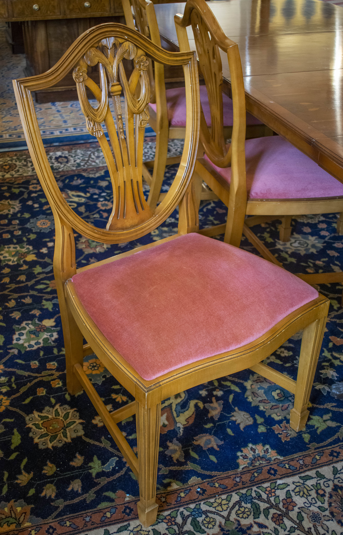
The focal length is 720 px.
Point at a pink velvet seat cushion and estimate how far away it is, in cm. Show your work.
Pixel: (185, 301)
Endpoints: (87, 310), (316, 291)
Size in the image = √((316 - 87)² + (310 - 291)²) = 230 px
True size ≈ 49.7 cm
Depth = focal length × true size / size in the image = 720 × 49.7 / 230 = 155.6 cm
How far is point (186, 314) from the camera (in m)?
1.52
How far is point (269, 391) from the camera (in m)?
1.93
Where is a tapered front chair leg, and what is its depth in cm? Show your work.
Pixel: (147, 460)
Endpoints: (146, 526), (147, 406)
Size in the image = √((147 - 146)² + (526 - 406)²) = 120 px
True size ≈ 25.0 cm
Depth = focal length × true size / size in the image = 720 × 25.0 / 120 = 150.0 cm
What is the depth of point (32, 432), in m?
1.82
